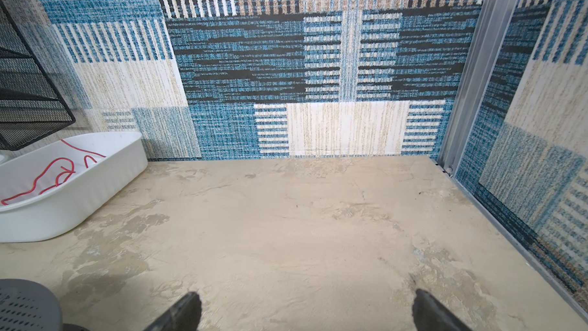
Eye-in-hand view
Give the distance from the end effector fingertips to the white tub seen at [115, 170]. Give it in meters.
~0.434 m
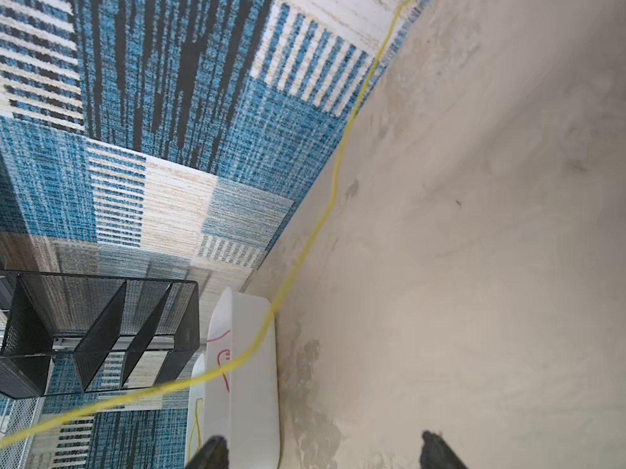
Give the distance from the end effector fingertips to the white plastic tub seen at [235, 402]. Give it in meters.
~0.298 m
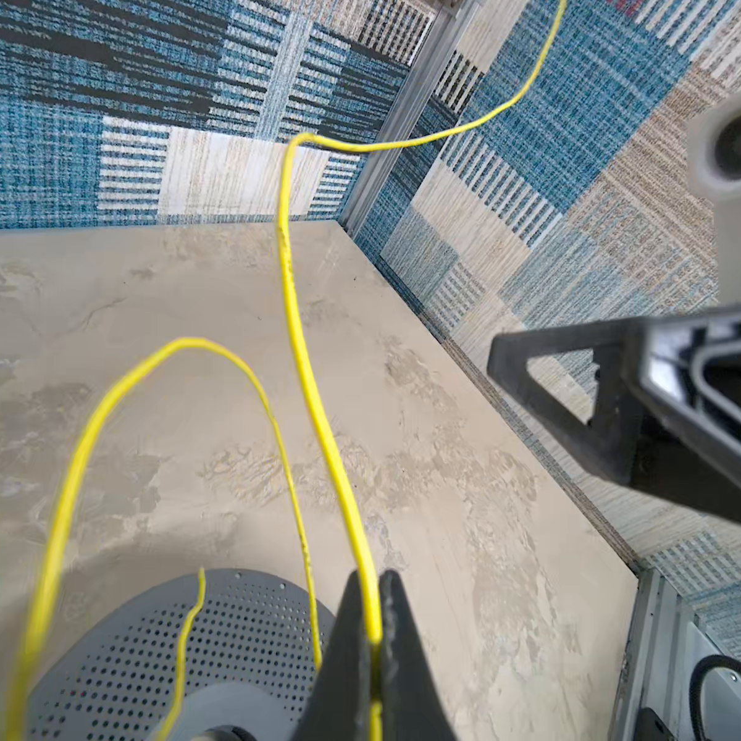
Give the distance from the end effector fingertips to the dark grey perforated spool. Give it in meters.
~0.203 m
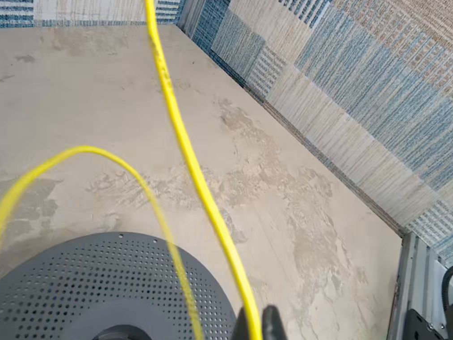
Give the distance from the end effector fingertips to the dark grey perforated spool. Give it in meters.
~0.201 m
